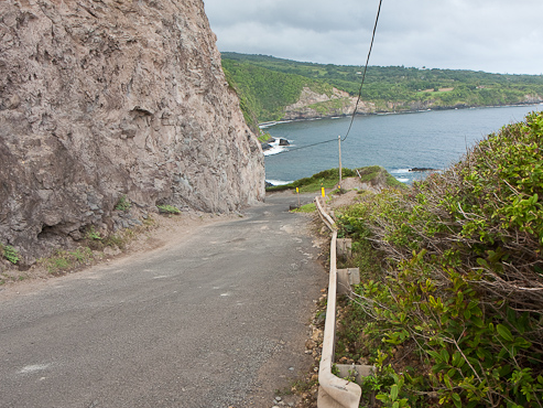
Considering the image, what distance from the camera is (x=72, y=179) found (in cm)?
1356

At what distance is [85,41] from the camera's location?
1582 cm

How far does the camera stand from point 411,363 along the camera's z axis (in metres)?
4.91

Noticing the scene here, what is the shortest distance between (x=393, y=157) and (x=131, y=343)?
77.2m

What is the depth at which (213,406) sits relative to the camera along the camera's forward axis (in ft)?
15.8

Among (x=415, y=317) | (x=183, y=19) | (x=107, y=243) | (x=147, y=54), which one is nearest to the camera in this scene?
(x=415, y=317)

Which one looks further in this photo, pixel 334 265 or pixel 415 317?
pixel 334 265

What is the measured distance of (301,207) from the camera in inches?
1092

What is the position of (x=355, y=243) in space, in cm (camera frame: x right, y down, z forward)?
(199, 94, 1040)

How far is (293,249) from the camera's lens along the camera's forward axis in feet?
41.5

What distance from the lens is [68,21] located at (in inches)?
602

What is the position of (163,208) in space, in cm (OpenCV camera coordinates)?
(-459, 23, 1850)

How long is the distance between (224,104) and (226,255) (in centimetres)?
1712

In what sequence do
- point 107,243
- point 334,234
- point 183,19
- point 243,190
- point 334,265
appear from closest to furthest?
point 334,265
point 334,234
point 107,243
point 183,19
point 243,190

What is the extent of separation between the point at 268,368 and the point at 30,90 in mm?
11793

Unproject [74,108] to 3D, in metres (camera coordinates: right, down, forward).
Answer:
(-6.61, -3.18, 14.71)

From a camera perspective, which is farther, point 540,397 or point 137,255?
point 137,255

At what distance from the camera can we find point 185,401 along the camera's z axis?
4884 millimetres

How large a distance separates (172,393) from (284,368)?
1467 mm

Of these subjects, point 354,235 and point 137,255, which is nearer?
point 354,235

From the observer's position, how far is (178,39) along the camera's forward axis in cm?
2188

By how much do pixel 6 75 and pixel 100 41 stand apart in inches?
183

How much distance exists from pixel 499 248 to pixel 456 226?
1116 mm
